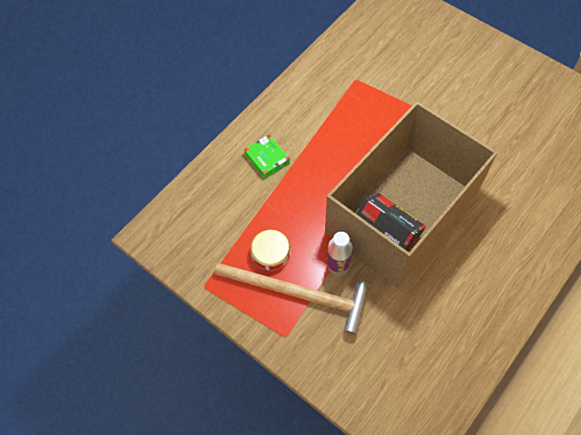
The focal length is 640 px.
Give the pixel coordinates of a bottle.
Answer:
(339,254)

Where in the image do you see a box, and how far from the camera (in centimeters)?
(267, 156), 146.8 centimeters

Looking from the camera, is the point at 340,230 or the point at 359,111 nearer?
the point at 340,230

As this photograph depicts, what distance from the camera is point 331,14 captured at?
2658mm

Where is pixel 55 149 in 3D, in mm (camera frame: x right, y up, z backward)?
(-879, 253, -2385)

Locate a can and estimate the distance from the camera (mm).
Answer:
(270,249), 1348 mm

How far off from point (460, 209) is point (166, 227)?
0.65 meters

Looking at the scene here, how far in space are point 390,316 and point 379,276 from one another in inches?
3.54

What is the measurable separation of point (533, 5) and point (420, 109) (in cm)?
163.5

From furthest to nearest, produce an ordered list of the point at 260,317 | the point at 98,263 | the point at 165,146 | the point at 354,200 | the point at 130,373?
the point at 165,146, the point at 98,263, the point at 130,373, the point at 354,200, the point at 260,317

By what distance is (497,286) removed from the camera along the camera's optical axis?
1338 mm

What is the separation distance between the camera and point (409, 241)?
1.29 m

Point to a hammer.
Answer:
(305, 294)

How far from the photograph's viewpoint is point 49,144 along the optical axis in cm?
239.6

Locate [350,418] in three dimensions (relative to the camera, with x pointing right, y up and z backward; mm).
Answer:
(116, -387, -1224)

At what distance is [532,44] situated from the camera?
8.399 ft

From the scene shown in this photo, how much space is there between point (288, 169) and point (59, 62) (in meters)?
1.53

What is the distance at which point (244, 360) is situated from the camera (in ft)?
6.59

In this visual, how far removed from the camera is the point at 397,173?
4.798 ft

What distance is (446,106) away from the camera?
1551mm

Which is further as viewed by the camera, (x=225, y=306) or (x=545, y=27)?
(x=545, y=27)
